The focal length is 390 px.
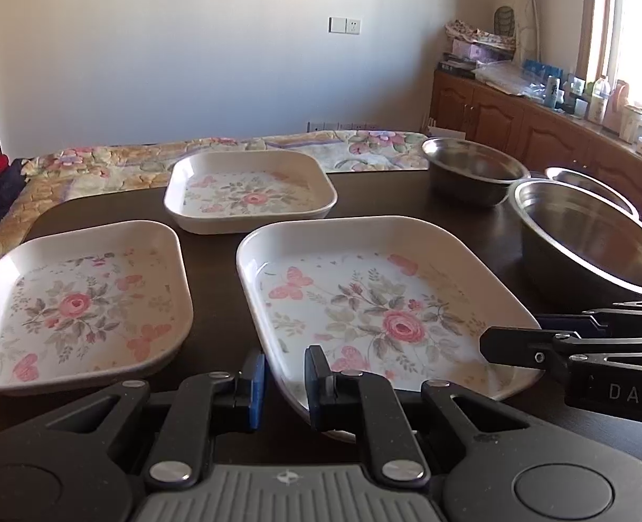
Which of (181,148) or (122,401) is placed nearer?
(122,401)

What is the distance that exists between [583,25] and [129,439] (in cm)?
223.6

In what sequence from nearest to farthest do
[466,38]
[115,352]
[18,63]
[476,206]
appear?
[115,352], [476,206], [18,63], [466,38]

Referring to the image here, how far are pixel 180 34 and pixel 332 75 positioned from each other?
83.4cm

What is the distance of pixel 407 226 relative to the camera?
25.1 cm

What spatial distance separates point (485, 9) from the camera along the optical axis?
1923 millimetres

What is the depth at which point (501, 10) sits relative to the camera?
186.4 cm

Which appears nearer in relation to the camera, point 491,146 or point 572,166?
point 572,166

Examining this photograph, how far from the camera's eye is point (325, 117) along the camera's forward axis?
208.3 cm

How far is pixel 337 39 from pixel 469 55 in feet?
2.352

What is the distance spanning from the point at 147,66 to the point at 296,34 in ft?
2.544

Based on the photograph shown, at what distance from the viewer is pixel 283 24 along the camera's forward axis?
1.734 m

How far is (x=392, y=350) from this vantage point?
188 mm

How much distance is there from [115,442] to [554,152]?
5.727 feet

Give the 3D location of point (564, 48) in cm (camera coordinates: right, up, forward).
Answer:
(128.8, 109.1, 153.2)

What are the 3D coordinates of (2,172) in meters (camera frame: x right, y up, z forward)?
(-0.888, 0.256, 0.816)

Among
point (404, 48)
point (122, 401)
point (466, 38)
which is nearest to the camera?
point (122, 401)

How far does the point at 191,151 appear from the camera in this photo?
3.923 feet

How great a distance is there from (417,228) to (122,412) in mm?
213

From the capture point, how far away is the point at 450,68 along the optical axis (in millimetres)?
1973

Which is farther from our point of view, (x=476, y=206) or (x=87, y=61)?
(x=87, y=61)

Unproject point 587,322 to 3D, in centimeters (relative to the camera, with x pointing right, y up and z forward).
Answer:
(14.2, -3.2, 17.1)

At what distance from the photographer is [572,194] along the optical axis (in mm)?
323
